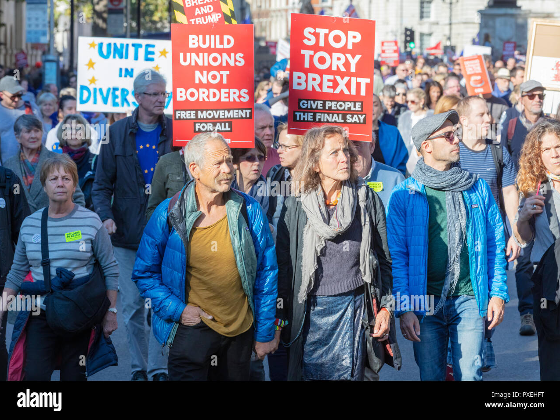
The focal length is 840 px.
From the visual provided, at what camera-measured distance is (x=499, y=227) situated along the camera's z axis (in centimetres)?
514

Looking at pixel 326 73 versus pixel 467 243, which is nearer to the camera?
pixel 467 243

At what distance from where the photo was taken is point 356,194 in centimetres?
484

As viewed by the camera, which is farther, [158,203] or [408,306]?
[158,203]

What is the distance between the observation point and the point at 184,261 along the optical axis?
4637 millimetres

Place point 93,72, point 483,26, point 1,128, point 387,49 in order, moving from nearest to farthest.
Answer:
point 93,72 → point 1,128 → point 387,49 → point 483,26

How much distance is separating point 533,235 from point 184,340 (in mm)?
2365

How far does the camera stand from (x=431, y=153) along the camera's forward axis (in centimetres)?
511

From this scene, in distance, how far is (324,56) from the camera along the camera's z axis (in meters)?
6.07

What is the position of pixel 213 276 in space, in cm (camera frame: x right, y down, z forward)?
(-37, 37, 470)

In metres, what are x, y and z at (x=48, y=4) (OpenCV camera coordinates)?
(-7.84, -6.94, 28.55)

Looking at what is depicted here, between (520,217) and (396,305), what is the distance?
1.13 metres

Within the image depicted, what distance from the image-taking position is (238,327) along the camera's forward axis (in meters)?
4.75

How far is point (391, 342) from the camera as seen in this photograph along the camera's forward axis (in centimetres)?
486

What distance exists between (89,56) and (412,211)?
4593 mm

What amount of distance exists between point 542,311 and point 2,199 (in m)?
3.56

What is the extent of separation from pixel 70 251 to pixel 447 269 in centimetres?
230

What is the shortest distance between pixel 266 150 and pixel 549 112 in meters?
4.42

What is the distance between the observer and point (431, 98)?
13.2 meters

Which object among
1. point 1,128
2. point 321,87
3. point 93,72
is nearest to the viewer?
point 321,87

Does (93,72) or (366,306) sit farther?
(93,72)

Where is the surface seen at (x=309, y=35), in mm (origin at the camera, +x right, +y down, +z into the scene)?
(211, -1249, 6055)

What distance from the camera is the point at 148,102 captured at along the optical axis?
6.75 metres
